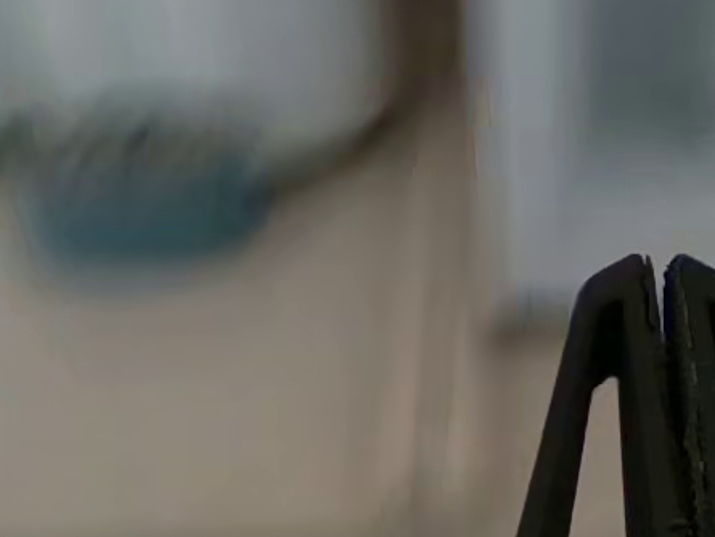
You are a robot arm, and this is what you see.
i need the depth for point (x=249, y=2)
Around 59.4 centimetres.
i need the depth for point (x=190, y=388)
Around 44.7 centimetres.
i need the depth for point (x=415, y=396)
Around 37.4 centimetres.
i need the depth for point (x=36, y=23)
Around 63.3 centimetres.
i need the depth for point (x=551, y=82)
Around 39.9 centimetres.
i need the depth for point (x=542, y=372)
Around 42.1 centimetres.
